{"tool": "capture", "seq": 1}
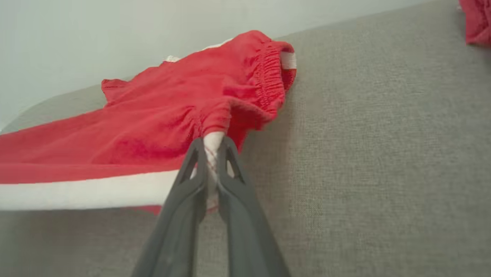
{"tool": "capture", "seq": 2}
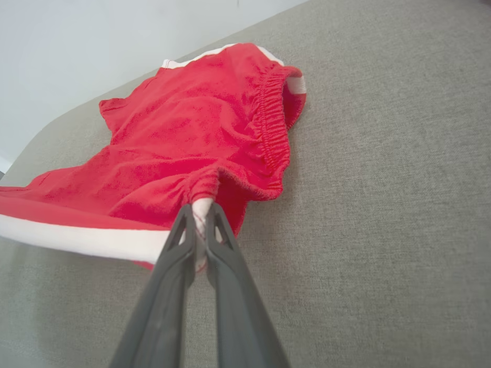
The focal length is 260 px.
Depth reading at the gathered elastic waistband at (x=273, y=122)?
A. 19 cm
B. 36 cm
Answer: A
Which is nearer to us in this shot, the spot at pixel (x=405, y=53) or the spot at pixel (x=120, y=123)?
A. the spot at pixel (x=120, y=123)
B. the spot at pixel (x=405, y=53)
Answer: B
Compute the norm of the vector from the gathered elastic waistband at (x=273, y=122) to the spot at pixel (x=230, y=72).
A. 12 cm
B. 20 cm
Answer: A
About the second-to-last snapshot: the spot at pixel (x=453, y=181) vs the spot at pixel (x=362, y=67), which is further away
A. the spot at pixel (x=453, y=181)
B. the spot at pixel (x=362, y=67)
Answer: B
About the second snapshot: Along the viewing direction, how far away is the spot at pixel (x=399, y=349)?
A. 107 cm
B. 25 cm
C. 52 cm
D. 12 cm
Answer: D
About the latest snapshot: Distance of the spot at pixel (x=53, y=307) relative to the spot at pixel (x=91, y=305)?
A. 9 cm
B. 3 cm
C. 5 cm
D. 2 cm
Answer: C
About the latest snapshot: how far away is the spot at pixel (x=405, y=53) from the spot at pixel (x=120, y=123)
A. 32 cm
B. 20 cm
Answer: A
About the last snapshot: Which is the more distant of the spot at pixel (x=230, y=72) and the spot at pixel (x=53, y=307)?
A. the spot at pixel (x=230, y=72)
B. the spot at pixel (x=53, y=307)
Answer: A
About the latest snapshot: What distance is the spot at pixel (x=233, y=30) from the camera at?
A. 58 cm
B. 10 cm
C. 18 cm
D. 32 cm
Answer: A
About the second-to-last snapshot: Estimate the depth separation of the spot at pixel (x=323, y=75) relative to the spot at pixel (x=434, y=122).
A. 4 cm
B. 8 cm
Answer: B
